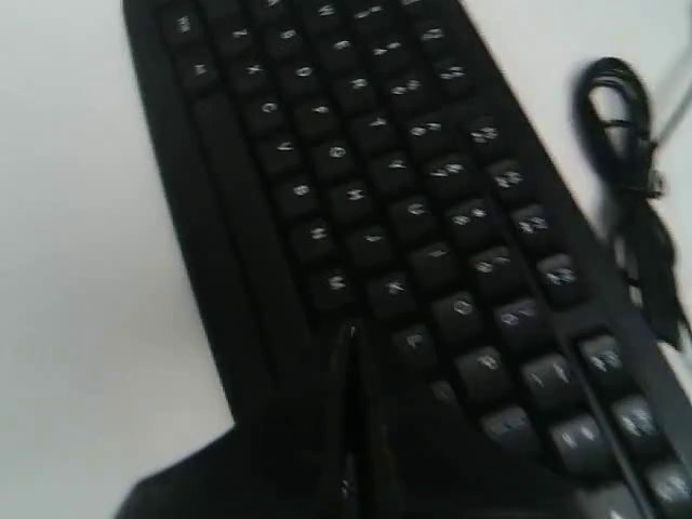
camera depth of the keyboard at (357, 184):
7.9 inches
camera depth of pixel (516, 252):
7.4 inches
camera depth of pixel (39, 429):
8.0 inches
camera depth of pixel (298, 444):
2.6 inches
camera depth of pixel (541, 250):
7.4 inches
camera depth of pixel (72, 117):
9.6 inches
